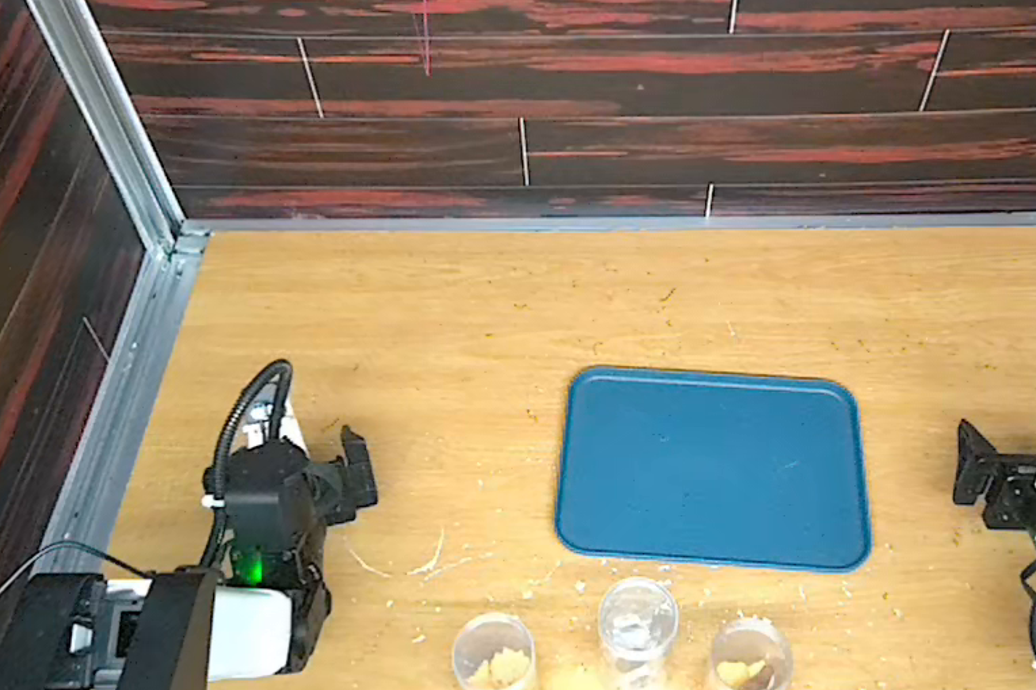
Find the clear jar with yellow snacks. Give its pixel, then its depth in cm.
(494, 652), 81.7 cm
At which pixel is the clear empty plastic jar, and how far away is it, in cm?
(639, 614), 86.6 cm
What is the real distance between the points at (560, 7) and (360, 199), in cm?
36.9
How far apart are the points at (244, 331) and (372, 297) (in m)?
0.147
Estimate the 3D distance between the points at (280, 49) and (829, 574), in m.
0.773
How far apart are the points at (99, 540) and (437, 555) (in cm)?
33.9
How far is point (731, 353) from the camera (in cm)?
110.3
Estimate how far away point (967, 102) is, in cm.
111.0
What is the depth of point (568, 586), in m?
0.929
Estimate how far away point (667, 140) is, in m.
1.146
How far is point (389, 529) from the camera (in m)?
0.975
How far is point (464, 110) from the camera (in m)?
1.120
